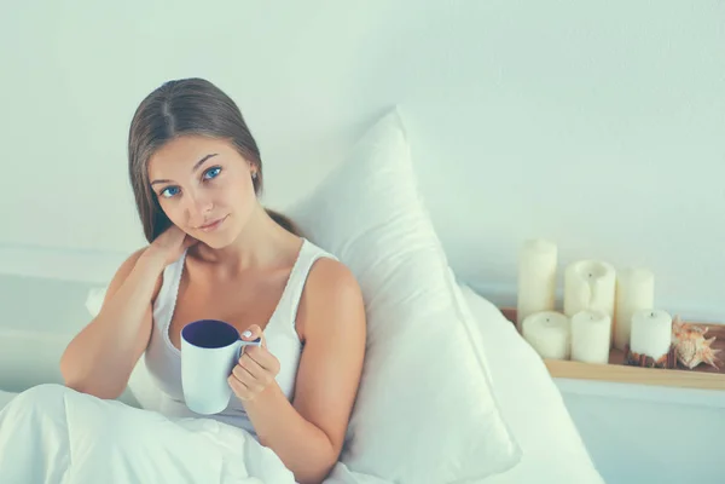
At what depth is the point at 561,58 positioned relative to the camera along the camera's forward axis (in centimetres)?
166

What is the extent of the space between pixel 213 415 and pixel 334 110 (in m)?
0.62

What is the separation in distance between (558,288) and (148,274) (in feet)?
2.54

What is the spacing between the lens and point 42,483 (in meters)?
1.24

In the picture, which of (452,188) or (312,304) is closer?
(312,304)

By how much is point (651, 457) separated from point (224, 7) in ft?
3.64

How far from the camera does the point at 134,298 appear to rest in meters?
1.45

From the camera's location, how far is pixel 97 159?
1.92m

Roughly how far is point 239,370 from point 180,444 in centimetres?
12

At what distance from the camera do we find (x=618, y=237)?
69.4 inches

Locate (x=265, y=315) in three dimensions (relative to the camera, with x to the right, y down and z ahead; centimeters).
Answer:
(-14, 11, 144)

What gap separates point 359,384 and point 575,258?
0.57 meters

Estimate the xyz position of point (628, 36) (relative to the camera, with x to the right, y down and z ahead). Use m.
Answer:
(0.43, -0.33, 1.62)

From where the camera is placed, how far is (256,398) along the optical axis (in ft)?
4.17

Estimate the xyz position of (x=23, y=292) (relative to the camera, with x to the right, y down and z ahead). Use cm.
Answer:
(-68, 10, 200)

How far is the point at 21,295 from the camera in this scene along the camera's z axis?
199 cm

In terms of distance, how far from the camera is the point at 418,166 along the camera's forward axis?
1789 mm

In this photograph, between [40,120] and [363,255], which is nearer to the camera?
[363,255]

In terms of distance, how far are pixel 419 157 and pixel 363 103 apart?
0.46 ft

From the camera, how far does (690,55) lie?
1.61 m

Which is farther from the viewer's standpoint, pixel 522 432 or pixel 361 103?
pixel 361 103
